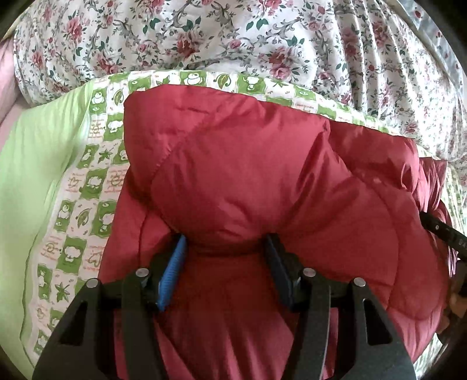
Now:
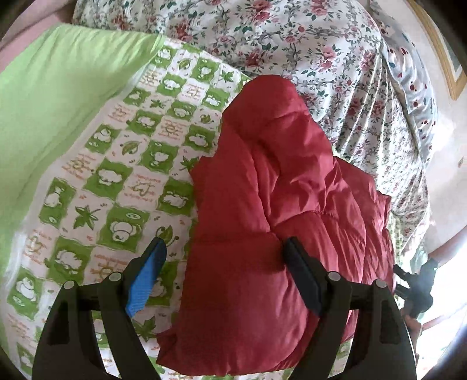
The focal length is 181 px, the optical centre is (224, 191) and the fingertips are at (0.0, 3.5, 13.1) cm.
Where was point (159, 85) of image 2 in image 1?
[105, 132]
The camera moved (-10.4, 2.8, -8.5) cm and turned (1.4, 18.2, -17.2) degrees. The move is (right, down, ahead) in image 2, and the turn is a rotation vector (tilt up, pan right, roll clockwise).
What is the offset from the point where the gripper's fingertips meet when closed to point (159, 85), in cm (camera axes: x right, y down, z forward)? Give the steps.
In image 1: (105, 132)
Lens distortion: too large to triangulate
Estimated depth ≈ 24.9 cm
Right of the camera ≈ -10.9 cm
Down from the camera ≈ -17.6 cm
From the fingertips = (right, down, depth) - fingertips = (-10.9, -17.6, 24.9) - (0.0, 3.5, 13.1) = (-10.9, -21.1, 11.8) cm
Is that point where the fingertips would close? no
